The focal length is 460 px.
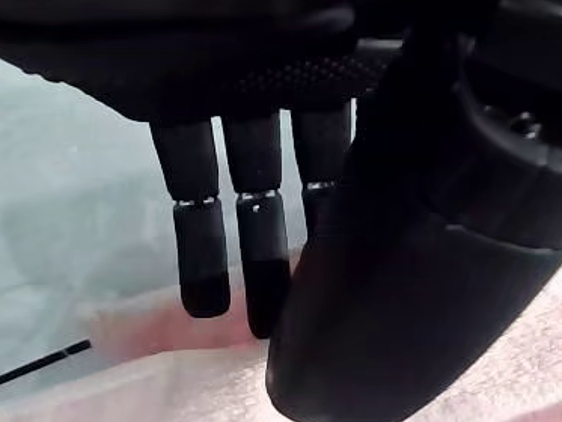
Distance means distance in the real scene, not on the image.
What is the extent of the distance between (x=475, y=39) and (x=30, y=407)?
222 mm

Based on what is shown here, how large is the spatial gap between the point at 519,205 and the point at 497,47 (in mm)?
16

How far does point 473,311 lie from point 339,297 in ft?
0.060

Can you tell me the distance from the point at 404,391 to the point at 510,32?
0.188 ft

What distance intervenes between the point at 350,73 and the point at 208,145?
6.7 cm

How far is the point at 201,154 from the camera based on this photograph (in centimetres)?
12.9

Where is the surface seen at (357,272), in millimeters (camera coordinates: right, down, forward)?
(11, 9, 62)

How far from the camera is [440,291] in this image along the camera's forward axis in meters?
0.058

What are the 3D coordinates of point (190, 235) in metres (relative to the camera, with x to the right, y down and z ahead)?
(-0.027, 0.008, 0.139)

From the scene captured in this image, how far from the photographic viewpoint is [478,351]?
0.068 metres

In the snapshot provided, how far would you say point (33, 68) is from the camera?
0.226 ft

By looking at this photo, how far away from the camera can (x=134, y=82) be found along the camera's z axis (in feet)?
0.230

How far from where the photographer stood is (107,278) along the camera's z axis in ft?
0.958

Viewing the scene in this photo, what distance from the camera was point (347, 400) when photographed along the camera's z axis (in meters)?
0.079

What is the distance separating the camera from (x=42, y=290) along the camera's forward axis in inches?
11.90

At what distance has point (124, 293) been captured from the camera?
11.34 inches

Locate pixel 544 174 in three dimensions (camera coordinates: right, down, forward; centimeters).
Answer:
(2.7, -0.4, 4.6)
